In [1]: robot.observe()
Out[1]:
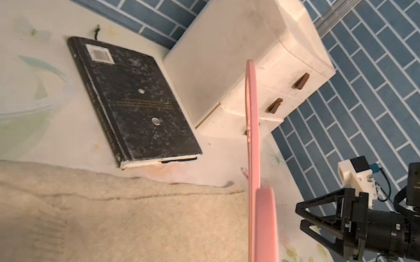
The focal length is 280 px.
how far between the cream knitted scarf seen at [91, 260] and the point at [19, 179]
~10.2 centimeters
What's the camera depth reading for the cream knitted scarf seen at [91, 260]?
Its depth is about 30.1 centimeters.
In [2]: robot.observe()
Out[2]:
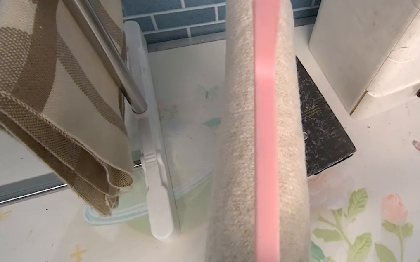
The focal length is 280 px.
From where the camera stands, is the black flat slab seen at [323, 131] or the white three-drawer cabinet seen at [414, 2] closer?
The white three-drawer cabinet, by the look of it.
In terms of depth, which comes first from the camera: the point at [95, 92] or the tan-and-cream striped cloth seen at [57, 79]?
Pretty sure it's the tan-and-cream striped cloth seen at [57, 79].
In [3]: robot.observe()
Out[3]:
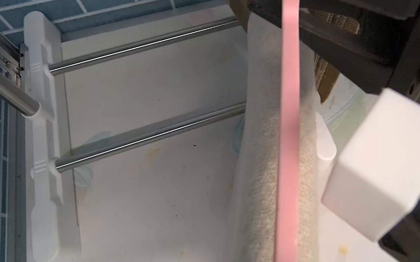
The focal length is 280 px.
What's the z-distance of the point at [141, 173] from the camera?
Roughly 43.4 centimeters.
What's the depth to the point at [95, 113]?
Roughly 48.7 centimeters from the viewpoint.
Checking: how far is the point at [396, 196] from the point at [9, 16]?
Close to 65.3 centimeters.
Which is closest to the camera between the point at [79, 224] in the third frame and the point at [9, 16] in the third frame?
That's the point at [79, 224] in the third frame.
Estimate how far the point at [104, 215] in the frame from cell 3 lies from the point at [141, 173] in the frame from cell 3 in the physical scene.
Roughly 7.0 centimeters in a straight line.
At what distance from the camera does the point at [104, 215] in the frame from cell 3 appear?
41.8 centimeters or so.
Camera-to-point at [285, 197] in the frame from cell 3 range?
7.7 centimeters, roughly.
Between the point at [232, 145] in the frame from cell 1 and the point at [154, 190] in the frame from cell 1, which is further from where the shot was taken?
The point at [232, 145] in the frame from cell 1 is more distant.
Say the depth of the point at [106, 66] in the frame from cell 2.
I'd say 37.6 centimeters.
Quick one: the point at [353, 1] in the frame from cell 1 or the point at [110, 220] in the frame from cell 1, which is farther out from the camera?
The point at [353, 1] in the frame from cell 1 lies farther out.
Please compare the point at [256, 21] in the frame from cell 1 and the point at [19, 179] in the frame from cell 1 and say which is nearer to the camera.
Looks like the point at [19, 179] in the frame from cell 1.
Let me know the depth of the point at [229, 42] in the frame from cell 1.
Estimated at 51.5 centimeters.
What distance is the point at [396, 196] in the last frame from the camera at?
Its depth is about 6.1 centimeters.
